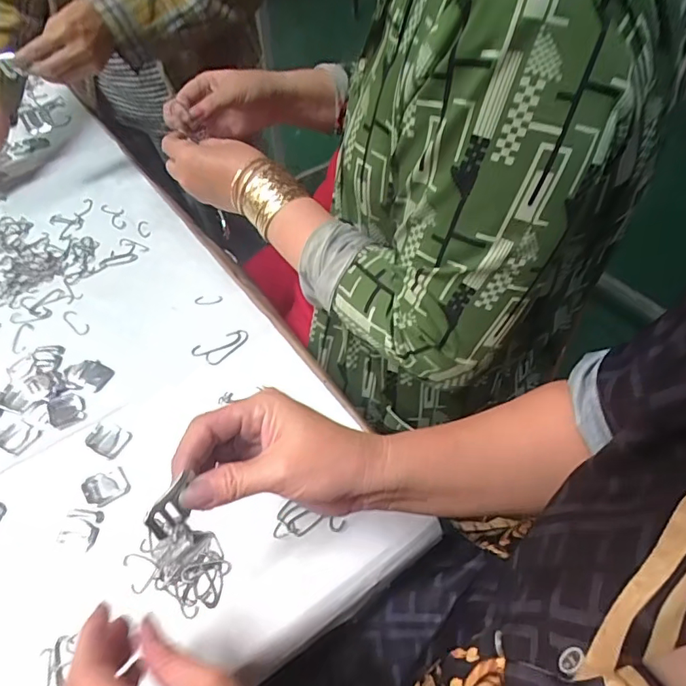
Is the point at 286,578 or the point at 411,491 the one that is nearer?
the point at 411,491

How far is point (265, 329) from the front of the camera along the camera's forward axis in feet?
1.802

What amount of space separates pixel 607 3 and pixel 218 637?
1.539 feet

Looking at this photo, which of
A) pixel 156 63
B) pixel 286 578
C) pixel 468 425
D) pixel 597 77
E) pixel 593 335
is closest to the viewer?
pixel 597 77

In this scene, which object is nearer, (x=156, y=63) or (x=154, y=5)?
(x=154, y=5)

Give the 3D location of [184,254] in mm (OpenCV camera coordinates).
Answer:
(-195, -109, 634)

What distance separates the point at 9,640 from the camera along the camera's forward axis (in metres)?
0.378

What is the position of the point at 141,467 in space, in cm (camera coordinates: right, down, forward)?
(-17.9, 11.0, 45.8)

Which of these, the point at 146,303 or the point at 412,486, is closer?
the point at 412,486

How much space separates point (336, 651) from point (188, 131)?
0.550 m

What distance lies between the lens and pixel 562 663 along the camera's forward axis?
0.235m

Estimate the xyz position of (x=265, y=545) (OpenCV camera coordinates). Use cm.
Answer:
(-6.2, 16.3, 41.5)

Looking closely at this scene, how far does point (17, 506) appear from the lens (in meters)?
0.440

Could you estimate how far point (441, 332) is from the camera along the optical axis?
1.236 feet

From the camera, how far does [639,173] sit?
14.68 inches

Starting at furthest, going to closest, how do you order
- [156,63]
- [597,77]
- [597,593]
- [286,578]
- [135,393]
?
[156,63] > [135,393] > [286,578] > [597,77] > [597,593]

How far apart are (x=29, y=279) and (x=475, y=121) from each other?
21.81 inches

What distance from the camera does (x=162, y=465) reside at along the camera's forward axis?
458mm

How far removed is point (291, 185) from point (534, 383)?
0.349 m

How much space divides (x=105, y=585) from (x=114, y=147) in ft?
2.106

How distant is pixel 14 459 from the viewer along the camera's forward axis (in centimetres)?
46.4

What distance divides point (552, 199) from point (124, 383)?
42.2 centimetres

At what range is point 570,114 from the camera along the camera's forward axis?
11.35 inches
